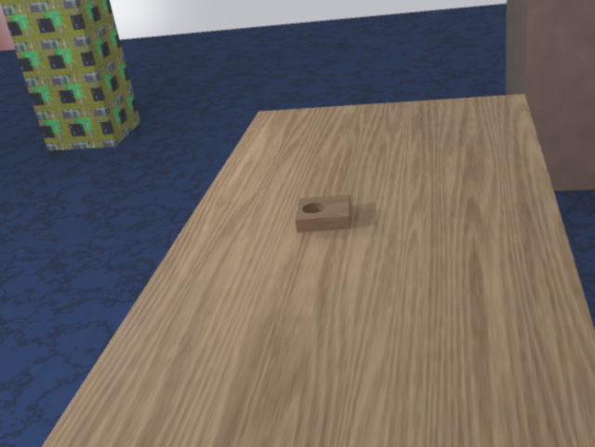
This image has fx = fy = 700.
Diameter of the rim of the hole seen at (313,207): 35mm
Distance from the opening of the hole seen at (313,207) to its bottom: 14mm
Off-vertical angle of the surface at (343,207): 90°
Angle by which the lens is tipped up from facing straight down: 62°
